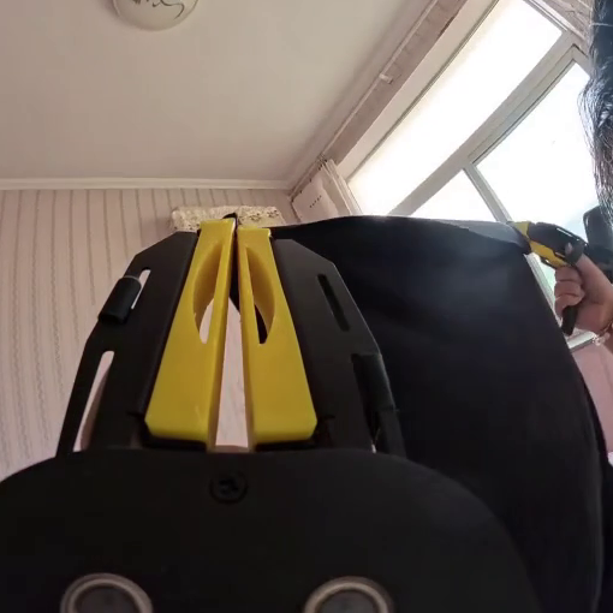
Let me know the depth of pixel (x=75, y=177).
Answer:
2.21 meters
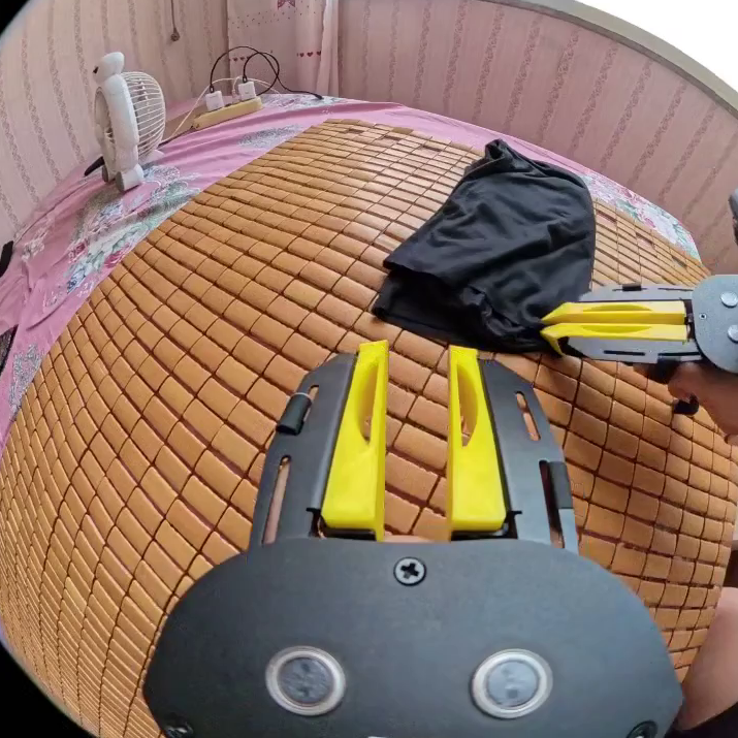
Let me know the depth of pixel (x=378, y=576).
Answer:
0.05 meters
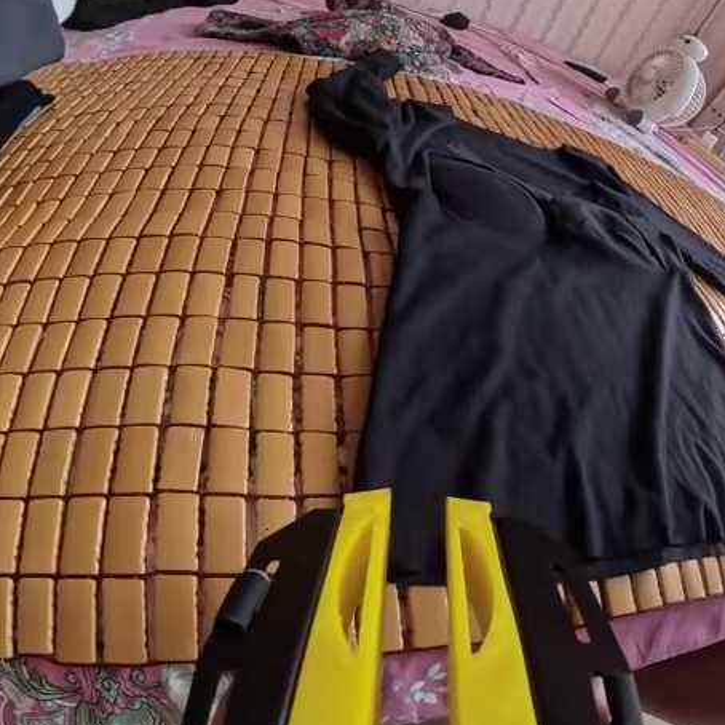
Let me know the depth of pixel (x=181, y=658).
Answer:
0.19 meters
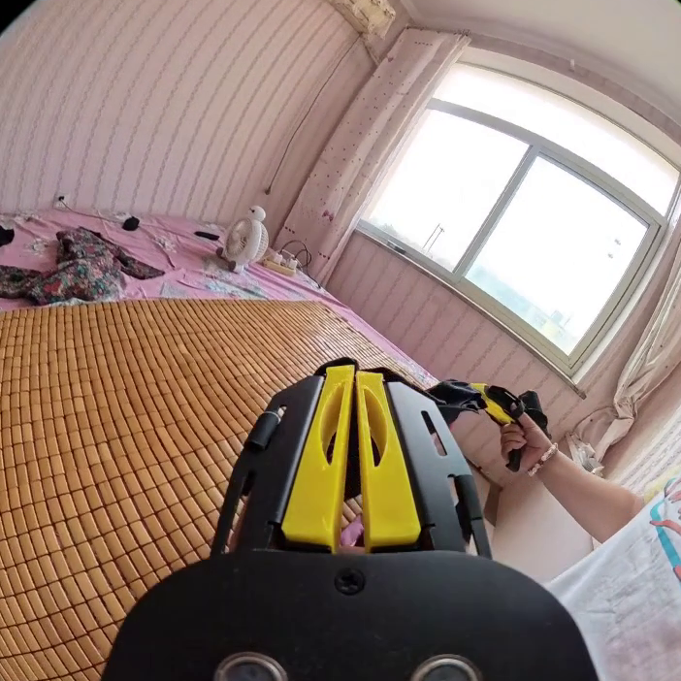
Let me know the depth of pixel (x=333, y=277).
Answer:
2.79 meters
